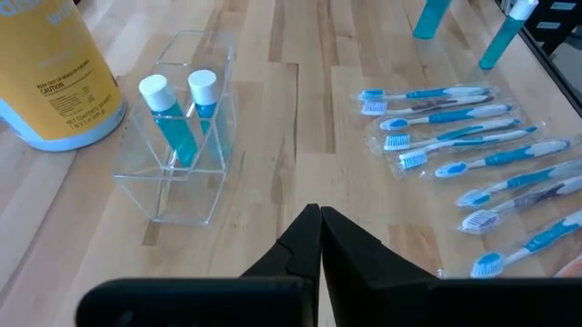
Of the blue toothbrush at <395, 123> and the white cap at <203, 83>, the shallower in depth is the white cap.
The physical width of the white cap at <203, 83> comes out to 21 mm.
